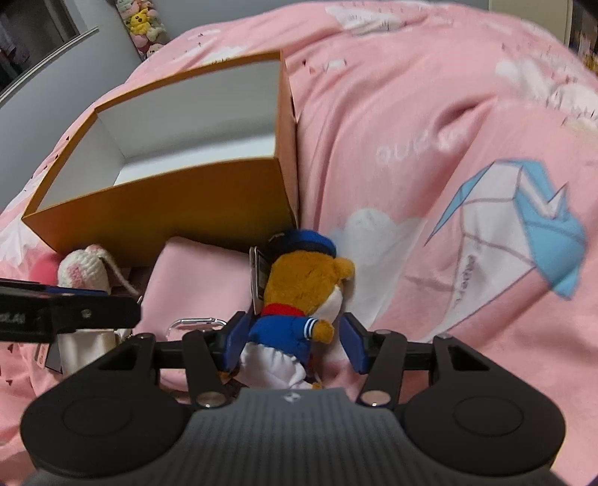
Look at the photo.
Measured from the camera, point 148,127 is 0.35 meters away.
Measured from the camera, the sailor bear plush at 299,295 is 0.19 meters away.
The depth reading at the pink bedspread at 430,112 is 0.18 meters.
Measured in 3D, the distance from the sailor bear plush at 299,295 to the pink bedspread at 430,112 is 0.17 meters.
